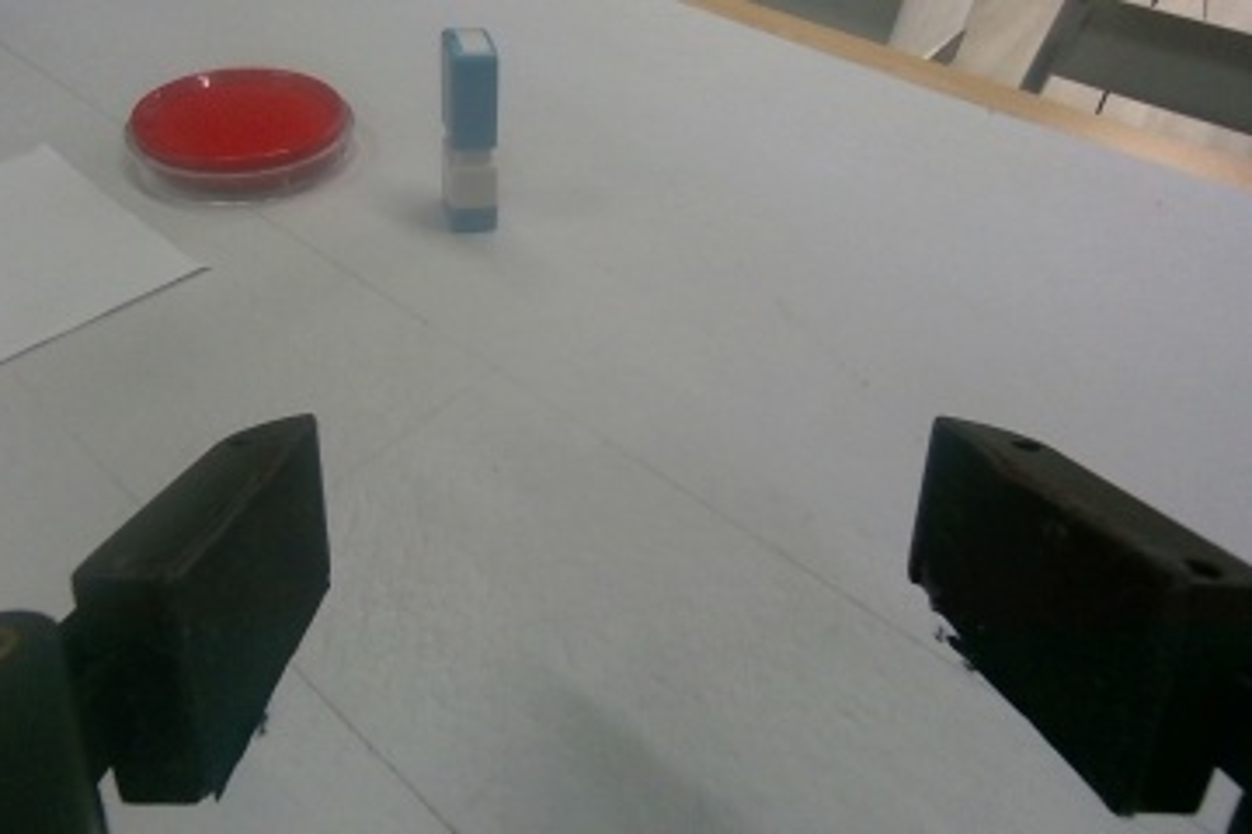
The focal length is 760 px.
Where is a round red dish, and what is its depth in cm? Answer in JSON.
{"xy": [231, 130], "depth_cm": 27.2}
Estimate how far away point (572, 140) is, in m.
0.311
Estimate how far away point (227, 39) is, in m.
0.358
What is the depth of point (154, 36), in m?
0.355
